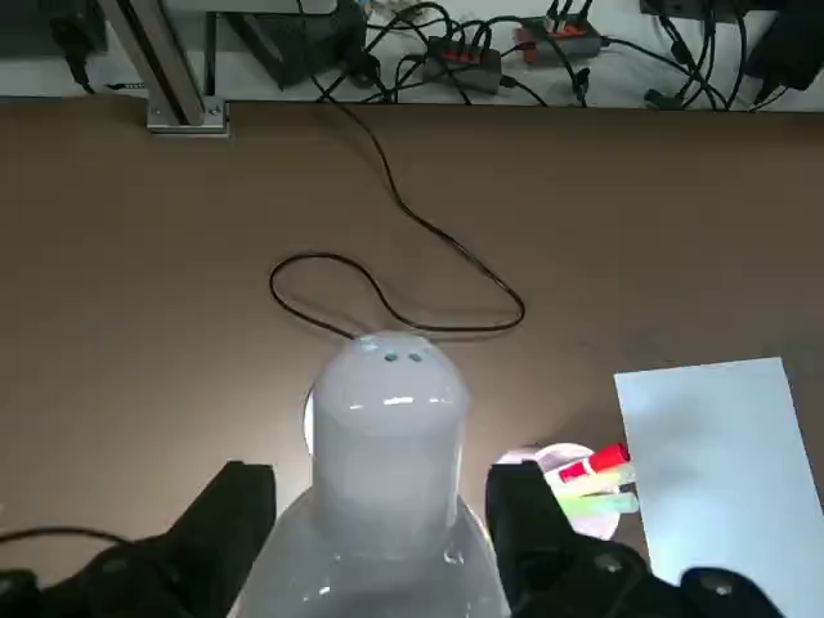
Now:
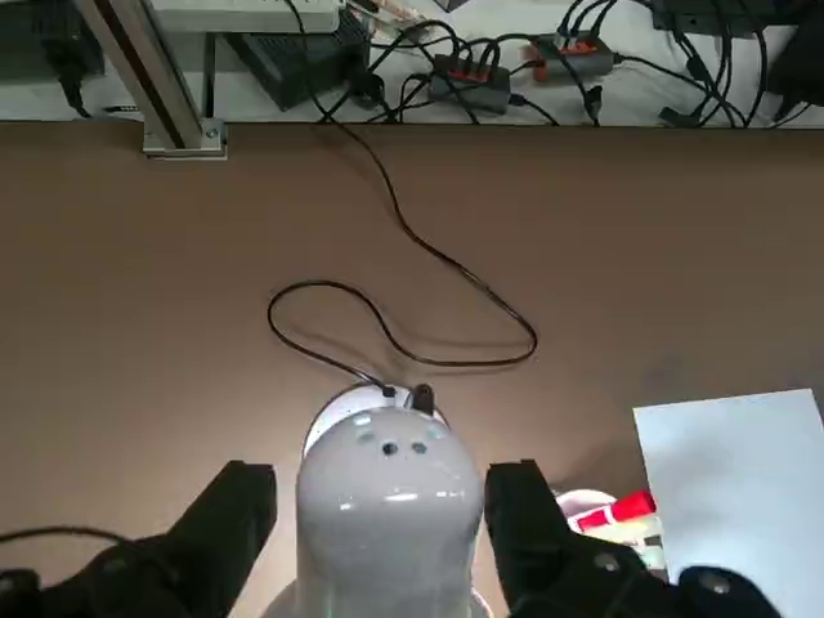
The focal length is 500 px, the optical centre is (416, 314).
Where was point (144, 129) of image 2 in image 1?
[148, 106]
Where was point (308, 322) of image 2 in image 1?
[308, 292]
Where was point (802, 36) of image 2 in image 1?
[781, 21]
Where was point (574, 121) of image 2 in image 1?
[563, 102]
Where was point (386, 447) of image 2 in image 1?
[388, 356]
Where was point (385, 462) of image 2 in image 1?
[386, 369]
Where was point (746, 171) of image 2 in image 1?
[725, 152]
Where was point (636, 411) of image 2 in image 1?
[617, 377]
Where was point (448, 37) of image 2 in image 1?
[442, 19]
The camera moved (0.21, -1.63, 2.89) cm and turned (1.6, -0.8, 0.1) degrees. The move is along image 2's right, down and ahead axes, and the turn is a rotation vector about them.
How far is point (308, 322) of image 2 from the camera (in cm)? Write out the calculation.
Match in image 1: (308, 292)
Lens distortion: small
Corrected for the turn = (308, 292) rotated by (-1.6, 0.8, -0.1) degrees = (315, 306)
Shift in y = 306 − 322 = -16 px
Pixels from centre = 306 − 314 = -8 px
Depth = (focal length × move down − pixels from centre × move ahead) / shift = (500 × (-1.63) − (-8) × 2.89) / (-16) = (-815 − (-23.12)) / (-16) = -791.88 / (-16) = 49.5 cm
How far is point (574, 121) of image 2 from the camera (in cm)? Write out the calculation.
Match in image 1: (563, 102)
Lens distortion: small
Corrected for the turn = (563, 102) rotated by (-1.6, 0.8, -0.1) degrees = (569, 117)
Shift in x = 569 − 574 = -5 px, too small to triangulate
Depth ≈ 60.7 cm
